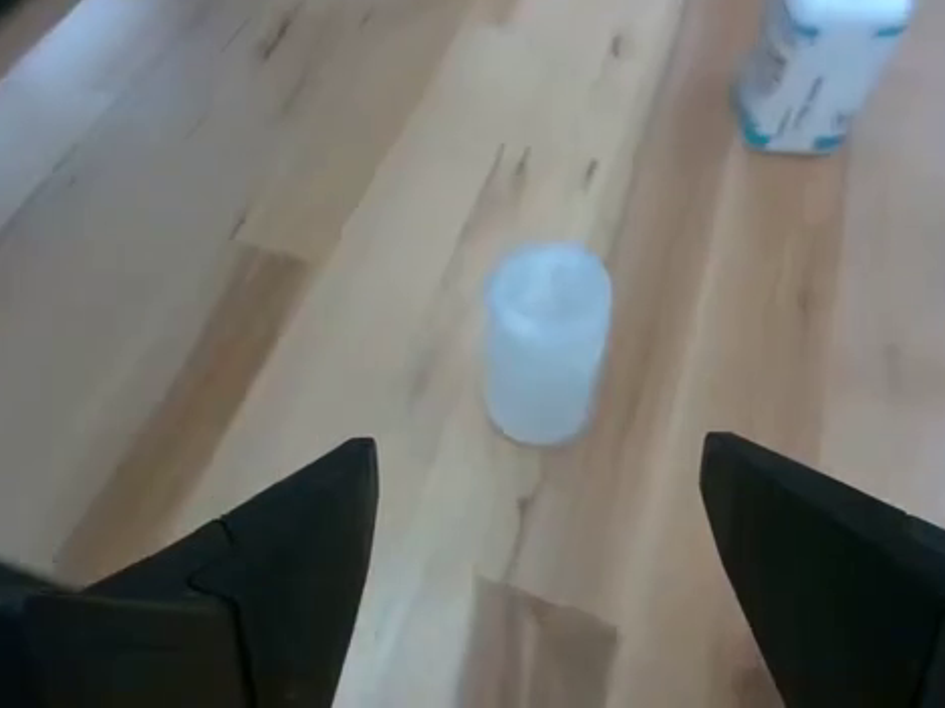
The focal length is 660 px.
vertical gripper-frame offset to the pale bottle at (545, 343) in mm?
Up: 5 mm

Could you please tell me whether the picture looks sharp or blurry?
It looks rather blurry.

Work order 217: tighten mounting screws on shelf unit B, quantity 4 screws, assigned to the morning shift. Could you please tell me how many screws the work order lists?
4 screws.

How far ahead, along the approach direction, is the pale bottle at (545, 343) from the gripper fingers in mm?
Around 47 mm

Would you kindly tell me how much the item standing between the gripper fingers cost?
I'm sorry, but the photo can't show what it cost.

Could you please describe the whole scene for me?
A whitish, translucent cylindrical object stands on a light wooden surface made of planks with darker streaks. Behind it, toward the upper right, is a white container with teal details that is partly out of view. Two dark gripper fingers reach in from the lower left and lower right.

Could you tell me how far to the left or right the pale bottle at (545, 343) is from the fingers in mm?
Right: 5 mm

